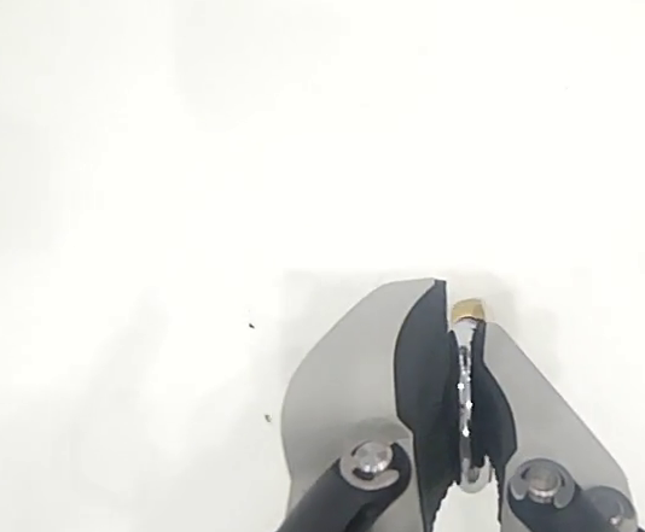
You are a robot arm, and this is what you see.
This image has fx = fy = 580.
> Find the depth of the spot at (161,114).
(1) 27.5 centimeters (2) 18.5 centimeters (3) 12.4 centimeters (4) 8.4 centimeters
2
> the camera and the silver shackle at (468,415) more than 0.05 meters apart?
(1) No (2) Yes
2
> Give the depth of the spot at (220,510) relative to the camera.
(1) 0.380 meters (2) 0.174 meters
2
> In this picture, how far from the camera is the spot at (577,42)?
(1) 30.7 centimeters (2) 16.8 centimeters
2
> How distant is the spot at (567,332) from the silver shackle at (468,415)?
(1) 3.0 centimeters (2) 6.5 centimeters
2
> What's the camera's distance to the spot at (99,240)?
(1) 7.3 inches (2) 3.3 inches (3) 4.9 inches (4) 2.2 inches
1
